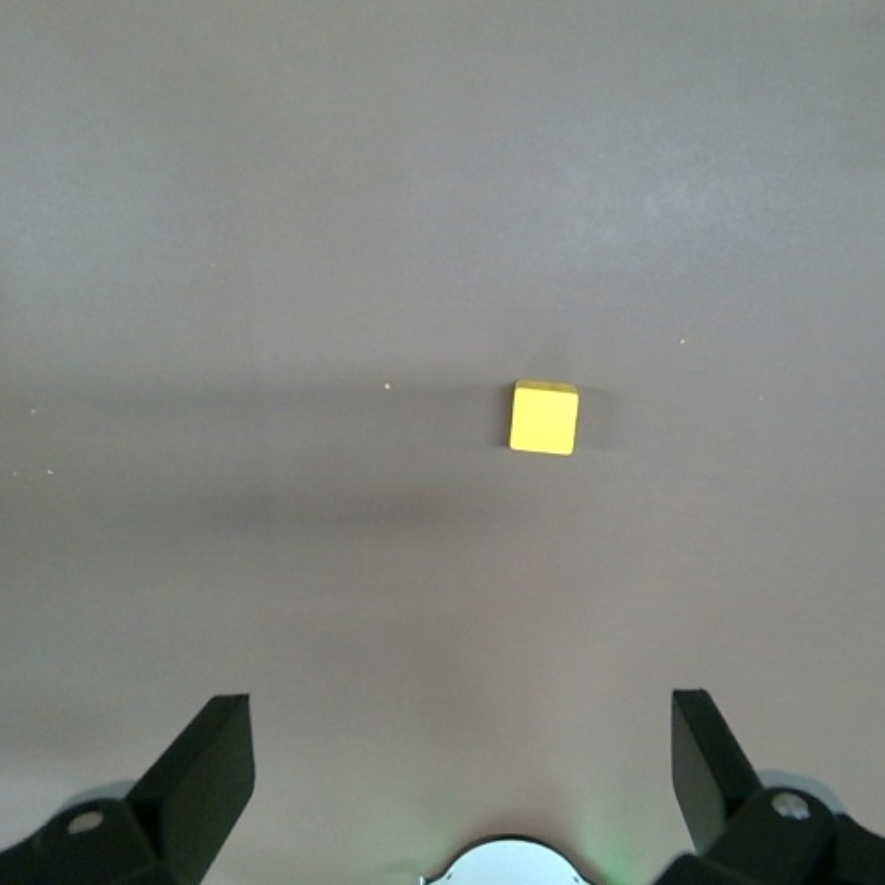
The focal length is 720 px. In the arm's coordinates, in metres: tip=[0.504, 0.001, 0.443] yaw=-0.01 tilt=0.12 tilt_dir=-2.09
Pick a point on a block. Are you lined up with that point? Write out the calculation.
Block: at (544, 406)
Where the gripper would land: (520, 409)
Error right in the image ≈ 0.019 m
Error up in the image ≈ 0.003 m
Image right, in the arm's axes = (cos(yaw), sin(yaw)) = (cos(-0.01), sin(-0.01)) = (1.000, -0.010)
Image up, in the arm's axes = (-sin(yaw), cos(yaw)) = (0.010, 1.000)
Move = error right × image right + error up × image up = 0.019 × (1.000, -0.010) + 0.003 × (0.010, 1.000) = (0.019, 0.003) m
Target = tip + move = (0.504, 0.001) + (0.019, 0.003) = (0.523, 0.004) m
Length of the move = √(0.019² + 0.003²) = 0.019 m
Lined up (within 0.02 m)? 0.019 < 0.02, so yes
